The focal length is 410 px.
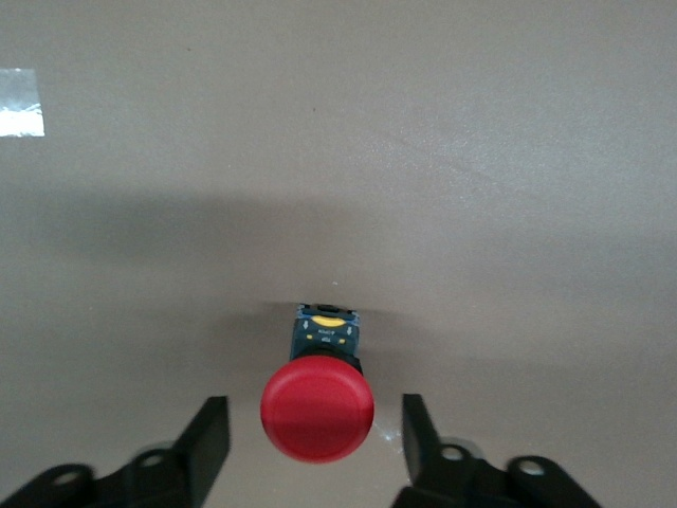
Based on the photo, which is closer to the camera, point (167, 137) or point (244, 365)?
point (167, 137)

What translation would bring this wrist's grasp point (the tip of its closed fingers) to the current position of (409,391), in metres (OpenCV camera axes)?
(0.046, 0.008, 0.053)

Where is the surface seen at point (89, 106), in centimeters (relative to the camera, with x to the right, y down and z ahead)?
(-11.8, -7.1, 18.9)

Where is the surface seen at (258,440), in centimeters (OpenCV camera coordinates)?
(-4.5, 9.8, 22.0)

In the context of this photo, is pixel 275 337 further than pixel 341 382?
Yes

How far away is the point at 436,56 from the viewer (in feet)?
0.619

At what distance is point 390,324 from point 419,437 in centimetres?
9.0

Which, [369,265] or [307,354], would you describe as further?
[369,265]

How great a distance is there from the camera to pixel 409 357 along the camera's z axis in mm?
214

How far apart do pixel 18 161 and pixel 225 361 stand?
5.42 inches

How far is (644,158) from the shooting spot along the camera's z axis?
19.8 centimetres

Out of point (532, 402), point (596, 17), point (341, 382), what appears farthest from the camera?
point (532, 402)

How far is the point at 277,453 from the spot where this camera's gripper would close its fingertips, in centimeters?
7.6

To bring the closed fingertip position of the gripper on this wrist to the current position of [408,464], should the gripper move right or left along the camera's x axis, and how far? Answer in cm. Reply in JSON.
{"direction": "right", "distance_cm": 3.3}

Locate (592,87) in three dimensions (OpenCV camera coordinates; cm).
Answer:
(11.9, -8.1, 19.2)

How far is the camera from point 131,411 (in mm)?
216

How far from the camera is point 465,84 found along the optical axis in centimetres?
19.1

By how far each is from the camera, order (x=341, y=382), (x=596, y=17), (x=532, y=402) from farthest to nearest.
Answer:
1. (x=532, y=402)
2. (x=596, y=17)
3. (x=341, y=382)

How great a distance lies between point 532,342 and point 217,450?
16.2 cm

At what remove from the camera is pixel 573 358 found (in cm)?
21.6

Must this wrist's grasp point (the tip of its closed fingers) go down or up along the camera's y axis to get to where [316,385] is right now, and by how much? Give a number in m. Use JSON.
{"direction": "up", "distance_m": 0.021}

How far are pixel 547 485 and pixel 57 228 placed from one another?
224 millimetres

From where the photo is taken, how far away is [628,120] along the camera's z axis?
0.195 meters

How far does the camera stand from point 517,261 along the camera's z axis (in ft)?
0.676

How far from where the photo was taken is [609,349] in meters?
0.215

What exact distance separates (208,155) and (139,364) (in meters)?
0.114

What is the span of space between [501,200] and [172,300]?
0.561ft
